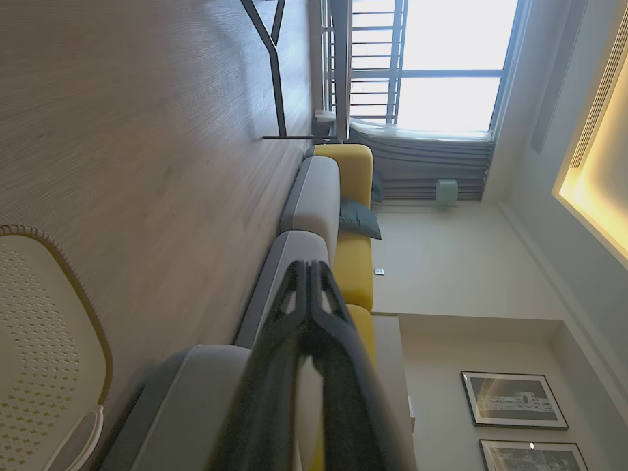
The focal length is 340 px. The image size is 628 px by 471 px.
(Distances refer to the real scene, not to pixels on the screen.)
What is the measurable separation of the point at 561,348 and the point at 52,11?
121.08 inches

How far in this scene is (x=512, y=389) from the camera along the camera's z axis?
221.2 cm

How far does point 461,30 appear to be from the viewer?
3.003 m

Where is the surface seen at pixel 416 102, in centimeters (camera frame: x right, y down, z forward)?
(106.3, -140.2, 343.9)

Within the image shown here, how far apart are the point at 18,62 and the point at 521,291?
3.056 m

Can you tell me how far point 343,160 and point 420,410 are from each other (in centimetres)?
198.6

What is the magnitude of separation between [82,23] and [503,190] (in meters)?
3.864

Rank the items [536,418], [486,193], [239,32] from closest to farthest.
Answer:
[239,32] → [536,418] → [486,193]

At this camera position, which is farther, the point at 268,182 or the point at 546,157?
the point at 546,157

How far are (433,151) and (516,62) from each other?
106.0 centimetres

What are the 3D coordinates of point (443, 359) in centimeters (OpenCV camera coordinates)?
(94.5, 91.0, 244.5)

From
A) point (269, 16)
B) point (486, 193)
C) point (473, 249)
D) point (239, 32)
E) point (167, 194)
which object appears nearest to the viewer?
point (167, 194)

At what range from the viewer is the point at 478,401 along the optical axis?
2.166m

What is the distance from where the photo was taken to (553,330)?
7.875 ft

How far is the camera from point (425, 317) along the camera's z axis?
8.204 feet

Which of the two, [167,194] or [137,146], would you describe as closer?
[137,146]

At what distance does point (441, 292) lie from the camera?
265.9cm

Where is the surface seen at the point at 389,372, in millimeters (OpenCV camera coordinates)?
(469, 857, 2096)

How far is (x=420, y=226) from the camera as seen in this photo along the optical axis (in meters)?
3.409

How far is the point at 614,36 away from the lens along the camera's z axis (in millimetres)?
1983

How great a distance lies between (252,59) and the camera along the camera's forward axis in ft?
5.053

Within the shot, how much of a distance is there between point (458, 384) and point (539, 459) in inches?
22.68

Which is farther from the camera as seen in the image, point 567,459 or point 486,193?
point 486,193
